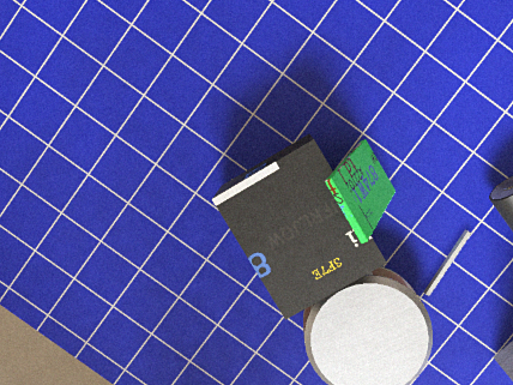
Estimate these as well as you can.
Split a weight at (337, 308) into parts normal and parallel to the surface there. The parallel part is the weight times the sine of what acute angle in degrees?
about 0 deg
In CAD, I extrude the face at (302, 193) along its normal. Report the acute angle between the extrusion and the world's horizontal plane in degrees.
about 90 deg
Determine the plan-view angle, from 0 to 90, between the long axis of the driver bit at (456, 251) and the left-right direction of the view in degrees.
about 59 deg
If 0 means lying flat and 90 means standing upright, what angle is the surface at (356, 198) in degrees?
about 64 deg
